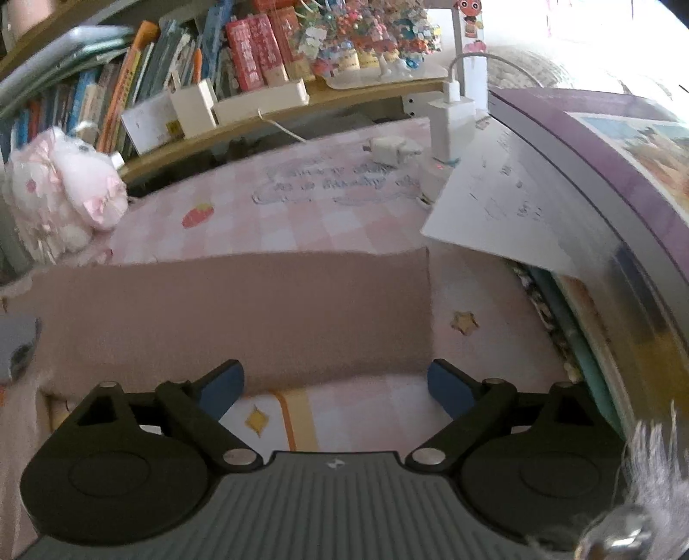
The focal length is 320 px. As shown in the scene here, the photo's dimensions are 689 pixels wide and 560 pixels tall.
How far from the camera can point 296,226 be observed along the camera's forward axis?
257 millimetres

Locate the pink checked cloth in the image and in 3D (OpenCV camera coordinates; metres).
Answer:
(302,216), at (-0.027, -0.060, 0.266)

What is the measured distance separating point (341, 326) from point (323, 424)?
0.06 meters

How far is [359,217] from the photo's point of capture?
9.85 inches

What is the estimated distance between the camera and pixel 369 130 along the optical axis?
0.36 m

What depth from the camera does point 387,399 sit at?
15.2 centimetres

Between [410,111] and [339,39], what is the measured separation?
336 mm

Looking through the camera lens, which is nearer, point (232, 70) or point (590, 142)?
point (590, 142)

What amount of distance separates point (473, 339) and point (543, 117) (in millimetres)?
118

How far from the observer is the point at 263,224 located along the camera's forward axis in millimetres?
268

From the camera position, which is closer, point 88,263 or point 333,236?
point 333,236

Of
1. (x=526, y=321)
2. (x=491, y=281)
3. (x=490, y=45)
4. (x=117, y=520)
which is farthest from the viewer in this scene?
(x=490, y=45)

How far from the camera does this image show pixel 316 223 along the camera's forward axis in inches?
10.03

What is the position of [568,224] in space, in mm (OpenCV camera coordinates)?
(97, -26, 106)

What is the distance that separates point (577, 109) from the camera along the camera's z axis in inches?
3.79

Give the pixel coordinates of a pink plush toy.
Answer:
(60,194)

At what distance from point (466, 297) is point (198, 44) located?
45.9 centimetres

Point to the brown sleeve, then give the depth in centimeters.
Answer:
(241,310), 20.1 centimeters

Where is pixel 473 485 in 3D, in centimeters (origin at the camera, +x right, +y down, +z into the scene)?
(2.5, 3.5, 4.5)

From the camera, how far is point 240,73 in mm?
356
